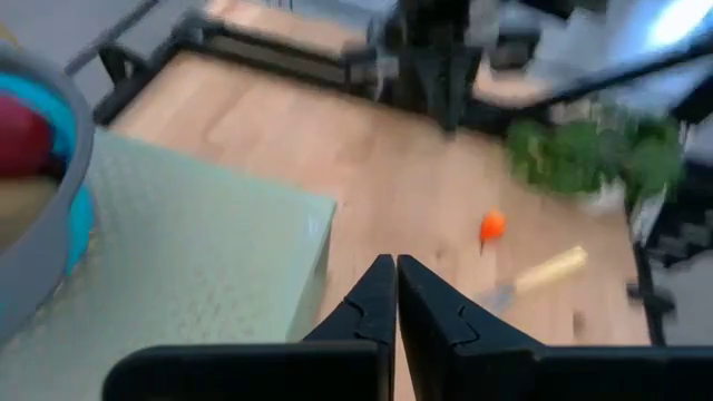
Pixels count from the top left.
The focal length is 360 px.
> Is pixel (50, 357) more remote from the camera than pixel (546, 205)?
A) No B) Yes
A
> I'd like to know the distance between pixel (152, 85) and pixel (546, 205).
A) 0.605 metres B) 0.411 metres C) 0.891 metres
A
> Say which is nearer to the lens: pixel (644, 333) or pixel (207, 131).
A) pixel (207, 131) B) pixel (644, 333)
B
